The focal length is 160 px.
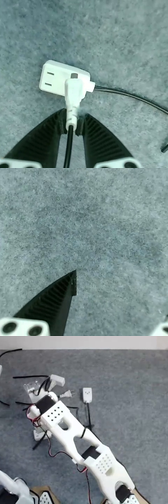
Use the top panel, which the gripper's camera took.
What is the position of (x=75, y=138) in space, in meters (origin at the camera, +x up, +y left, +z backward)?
(-0.068, 0.010, -0.199)

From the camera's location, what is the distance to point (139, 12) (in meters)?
0.154

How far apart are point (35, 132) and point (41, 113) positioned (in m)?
0.098

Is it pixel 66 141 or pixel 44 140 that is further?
pixel 66 141

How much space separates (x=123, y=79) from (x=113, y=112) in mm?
41

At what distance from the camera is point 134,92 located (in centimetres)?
17.8

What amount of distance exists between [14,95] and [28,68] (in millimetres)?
38

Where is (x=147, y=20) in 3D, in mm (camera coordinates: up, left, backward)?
(62, -63, -156)

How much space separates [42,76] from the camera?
0.518 feet

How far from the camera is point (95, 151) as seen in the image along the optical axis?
0.292ft

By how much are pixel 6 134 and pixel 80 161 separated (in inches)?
4.03

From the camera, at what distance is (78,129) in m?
0.119

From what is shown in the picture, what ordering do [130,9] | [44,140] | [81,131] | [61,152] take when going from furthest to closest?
[61,152] → [130,9] → [81,131] → [44,140]

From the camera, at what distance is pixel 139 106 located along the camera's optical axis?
0.599ft

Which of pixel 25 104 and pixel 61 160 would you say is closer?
pixel 25 104

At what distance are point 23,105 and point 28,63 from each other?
0.169ft

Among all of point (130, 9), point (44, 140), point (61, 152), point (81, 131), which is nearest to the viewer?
point (44, 140)

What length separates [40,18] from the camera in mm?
159

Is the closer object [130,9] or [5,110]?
[130,9]

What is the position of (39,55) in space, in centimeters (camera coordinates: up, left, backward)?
(3.0, 4.8, -17.0)

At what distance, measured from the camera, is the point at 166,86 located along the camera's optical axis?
17.4 cm

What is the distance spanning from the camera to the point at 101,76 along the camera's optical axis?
17.4 cm

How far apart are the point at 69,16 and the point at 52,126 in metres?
0.110
